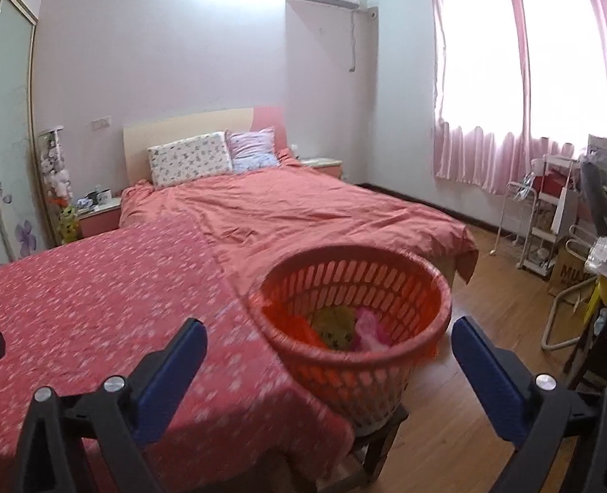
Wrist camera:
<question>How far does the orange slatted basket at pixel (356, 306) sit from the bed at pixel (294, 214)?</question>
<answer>about 96 cm</answer>
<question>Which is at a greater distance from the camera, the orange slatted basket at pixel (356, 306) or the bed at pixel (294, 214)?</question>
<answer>the bed</answer>
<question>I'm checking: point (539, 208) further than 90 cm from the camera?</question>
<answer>yes</answer>
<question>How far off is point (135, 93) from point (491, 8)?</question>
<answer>about 319 cm</answer>
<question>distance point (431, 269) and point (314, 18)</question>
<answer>about 330 cm</answer>
